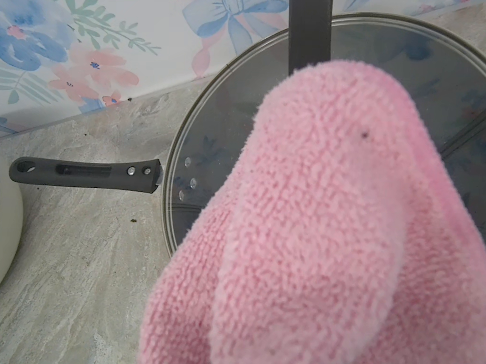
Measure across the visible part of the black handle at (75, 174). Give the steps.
Real size ≈ 16.9 cm
Opposite edges: (9, 173), (159, 176)
Apparent size = √((159 − 9)² + (176 − 173)²) = 150 px
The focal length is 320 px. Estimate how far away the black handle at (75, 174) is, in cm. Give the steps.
Distance from the camera = focal length × real size / apparent size = 320 × 16.9 / 150 = 36.1 cm
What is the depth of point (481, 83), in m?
0.263
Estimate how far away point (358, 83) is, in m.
0.081
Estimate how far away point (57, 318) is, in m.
0.409
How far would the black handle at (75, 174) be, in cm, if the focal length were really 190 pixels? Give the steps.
Distance from the camera = focal length × real size / apparent size = 190 × 16.9 / 150 = 21.4 cm
